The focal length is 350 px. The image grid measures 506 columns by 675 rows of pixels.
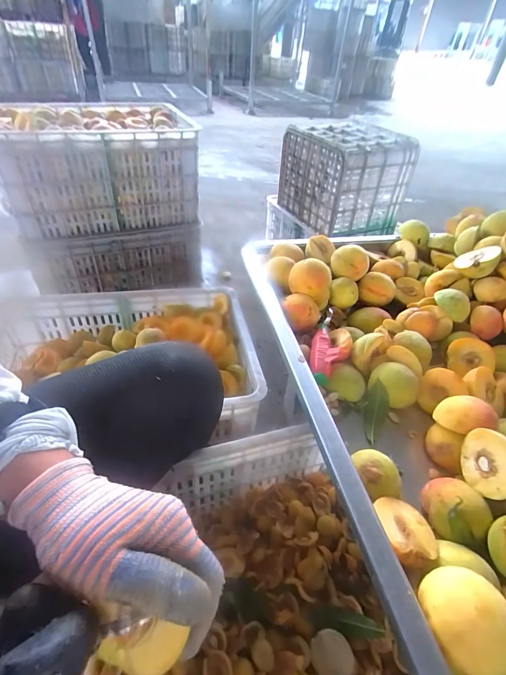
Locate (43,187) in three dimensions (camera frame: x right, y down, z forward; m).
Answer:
(-0.540, -0.387, 0.902)

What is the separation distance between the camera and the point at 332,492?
63.4 cm

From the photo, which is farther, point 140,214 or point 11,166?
point 140,214

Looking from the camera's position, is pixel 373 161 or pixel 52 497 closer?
pixel 52 497

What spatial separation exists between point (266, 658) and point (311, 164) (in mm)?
1200

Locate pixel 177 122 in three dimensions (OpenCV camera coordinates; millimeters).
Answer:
(-236, -670, 1091)

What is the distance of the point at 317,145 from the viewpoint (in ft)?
3.659

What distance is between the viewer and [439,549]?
0.999ft

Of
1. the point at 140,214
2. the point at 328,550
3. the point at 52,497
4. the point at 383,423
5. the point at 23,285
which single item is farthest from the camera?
the point at 23,285

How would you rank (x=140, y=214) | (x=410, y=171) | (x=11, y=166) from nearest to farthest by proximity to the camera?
(x=11, y=166) → (x=140, y=214) → (x=410, y=171)

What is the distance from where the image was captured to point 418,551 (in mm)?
292

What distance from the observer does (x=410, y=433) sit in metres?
0.420

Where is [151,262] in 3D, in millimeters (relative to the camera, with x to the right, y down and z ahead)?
(-332, -245, 1143)

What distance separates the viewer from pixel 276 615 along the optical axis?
48.8 centimetres

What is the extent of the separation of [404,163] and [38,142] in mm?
1035

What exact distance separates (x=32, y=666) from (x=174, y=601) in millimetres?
64

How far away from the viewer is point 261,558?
0.567 metres

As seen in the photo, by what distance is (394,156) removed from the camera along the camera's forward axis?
1.096 m

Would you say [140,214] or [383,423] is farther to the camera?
[140,214]

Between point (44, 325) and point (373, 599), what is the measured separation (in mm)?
859

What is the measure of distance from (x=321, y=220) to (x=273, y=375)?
1.753 ft

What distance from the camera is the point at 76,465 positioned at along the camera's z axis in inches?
9.26

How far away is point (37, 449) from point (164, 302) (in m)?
0.638
